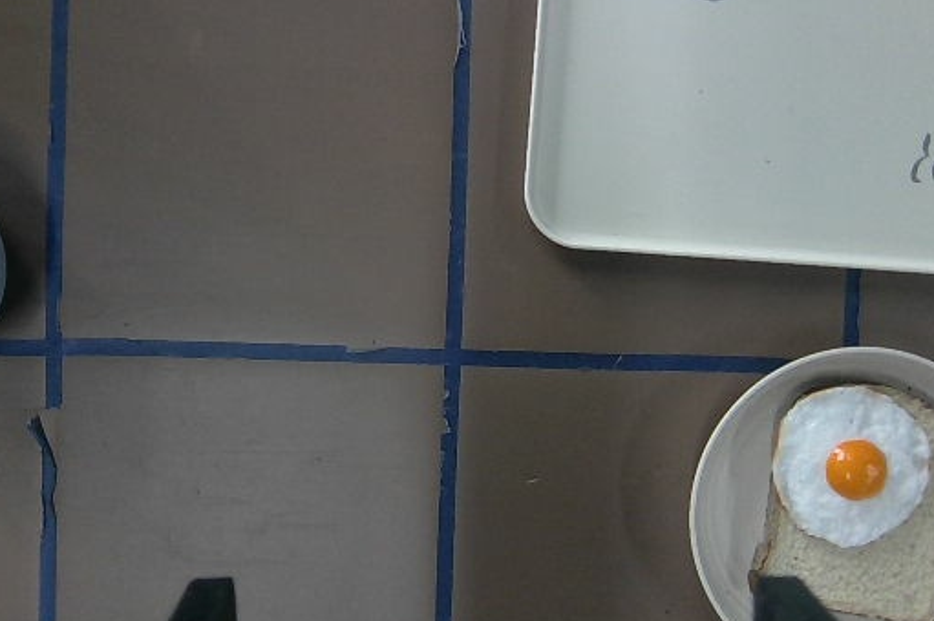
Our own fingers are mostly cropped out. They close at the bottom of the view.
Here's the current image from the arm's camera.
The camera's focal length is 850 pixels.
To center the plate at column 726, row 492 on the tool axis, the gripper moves 16.9cm right and 9.6cm down.
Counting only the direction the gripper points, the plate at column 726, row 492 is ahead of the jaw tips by 33.4cm.
